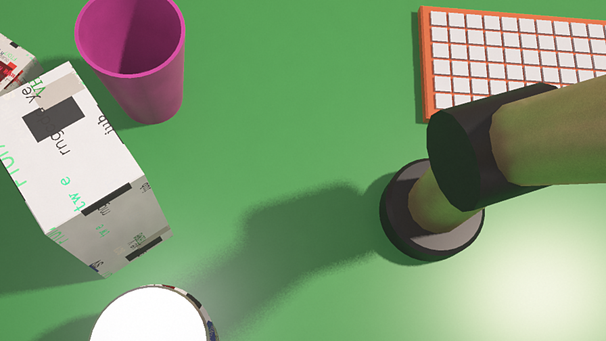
Comparing the cup at (136, 50) with the box at (78, 172), the object at greater depth is the cup.
Comparing point (568, 94) with point (164, 46), the object at greater depth is point (164, 46).
By my estimate, point (426, 76) is 58.1 centimetres from the camera.
Measured from the camera, point (520, 28) is 60.8 centimetres away.
The depth at point (510, 42) is 60.1 centimetres.
The vector from the box at (78, 172) to the cup at (136, 50) has a length of 20.9 centimetres.
